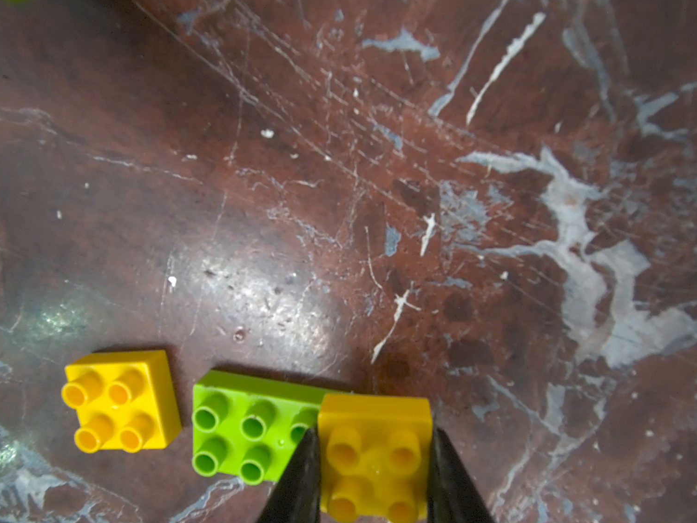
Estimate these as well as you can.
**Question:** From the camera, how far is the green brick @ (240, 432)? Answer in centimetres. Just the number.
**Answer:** 11.0

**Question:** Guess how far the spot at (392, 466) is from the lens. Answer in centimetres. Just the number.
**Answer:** 8.3

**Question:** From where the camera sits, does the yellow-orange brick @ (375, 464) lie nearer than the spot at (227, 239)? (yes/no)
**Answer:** yes

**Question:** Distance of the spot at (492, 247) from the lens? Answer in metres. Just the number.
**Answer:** 0.096

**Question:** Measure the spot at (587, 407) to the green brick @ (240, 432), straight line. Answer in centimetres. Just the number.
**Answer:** 11.9

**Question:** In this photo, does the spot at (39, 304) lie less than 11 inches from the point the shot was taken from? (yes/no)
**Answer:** yes

